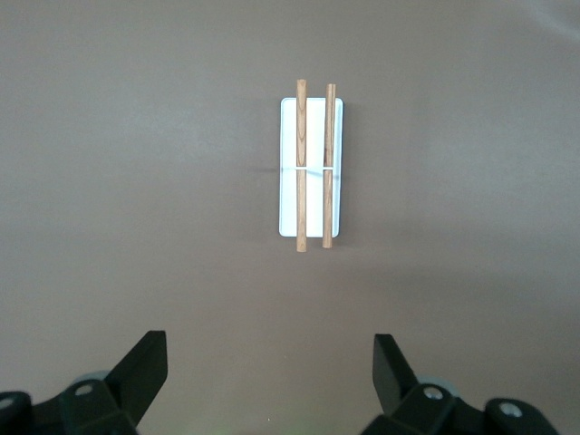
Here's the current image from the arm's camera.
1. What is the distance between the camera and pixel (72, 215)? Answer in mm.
642 mm.
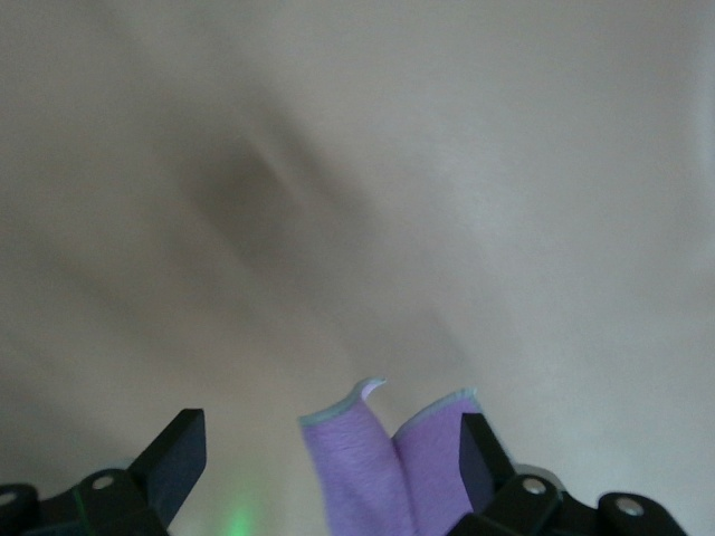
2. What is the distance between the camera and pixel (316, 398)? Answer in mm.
552 mm.
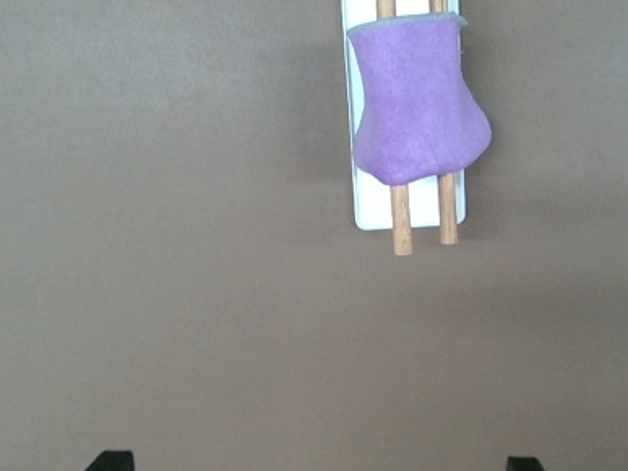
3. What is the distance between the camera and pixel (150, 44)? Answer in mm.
604 mm.
